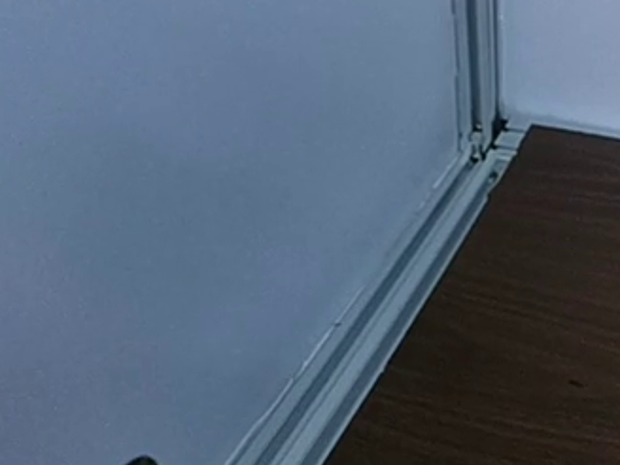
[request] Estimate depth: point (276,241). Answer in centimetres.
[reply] Around 33.4 centimetres.
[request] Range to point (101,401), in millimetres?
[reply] The depth is 246 millimetres.
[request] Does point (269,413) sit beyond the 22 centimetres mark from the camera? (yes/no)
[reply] Yes
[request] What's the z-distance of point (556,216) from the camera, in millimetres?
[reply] 393 millimetres.
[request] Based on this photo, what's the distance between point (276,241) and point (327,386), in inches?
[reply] Close to 3.2 inches.
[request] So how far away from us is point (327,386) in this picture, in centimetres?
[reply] It's about 33.1 centimetres away.
